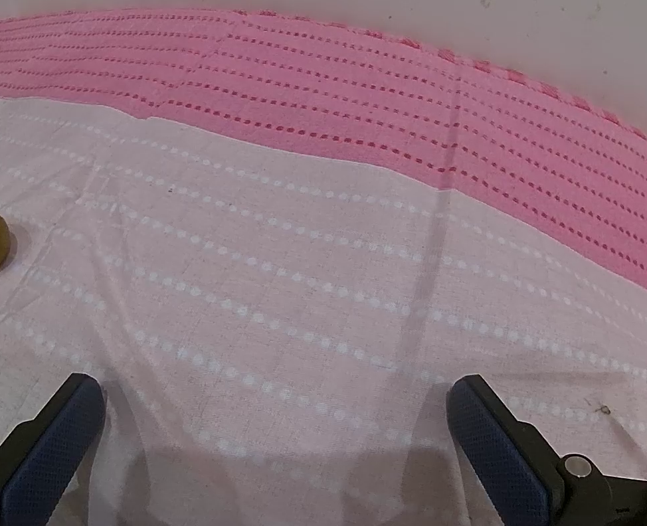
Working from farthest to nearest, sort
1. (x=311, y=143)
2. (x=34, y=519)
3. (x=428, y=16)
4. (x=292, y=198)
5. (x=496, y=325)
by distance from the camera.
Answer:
(x=428, y=16), (x=311, y=143), (x=292, y=198), (x=496, y=325), (x=34, y=519)

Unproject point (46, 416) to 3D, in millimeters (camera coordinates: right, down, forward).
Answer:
(-62, 36, 73)

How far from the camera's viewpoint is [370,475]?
100 mm

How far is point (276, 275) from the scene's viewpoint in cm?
13.5

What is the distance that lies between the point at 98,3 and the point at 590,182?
40.8 centimetres

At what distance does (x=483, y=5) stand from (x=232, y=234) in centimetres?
22.7

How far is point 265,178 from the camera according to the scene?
6.39 inches

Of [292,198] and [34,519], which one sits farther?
[292,198]

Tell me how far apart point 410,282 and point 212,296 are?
66 millimetres

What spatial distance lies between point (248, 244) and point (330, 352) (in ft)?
0.160

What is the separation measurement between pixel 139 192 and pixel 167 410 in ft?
0.297

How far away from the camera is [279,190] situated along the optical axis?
0.159 metres

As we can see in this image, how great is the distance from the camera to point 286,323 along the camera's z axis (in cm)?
12.5

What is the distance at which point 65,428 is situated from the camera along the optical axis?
7.6cm

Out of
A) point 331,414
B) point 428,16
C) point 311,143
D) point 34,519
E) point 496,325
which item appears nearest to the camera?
point 34,519

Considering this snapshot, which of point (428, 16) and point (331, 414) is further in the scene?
point (428, 16)

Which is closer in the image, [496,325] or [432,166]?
[496,325]

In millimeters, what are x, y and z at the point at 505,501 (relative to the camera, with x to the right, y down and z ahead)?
(42, 52, 73)

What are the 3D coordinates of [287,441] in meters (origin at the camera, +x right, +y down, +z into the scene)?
(-0.009, 0.048, 0.104)

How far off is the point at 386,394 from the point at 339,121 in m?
0.129

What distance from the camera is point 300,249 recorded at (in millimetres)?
143

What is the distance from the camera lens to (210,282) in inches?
5.17

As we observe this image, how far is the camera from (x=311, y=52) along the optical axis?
22.9 cm
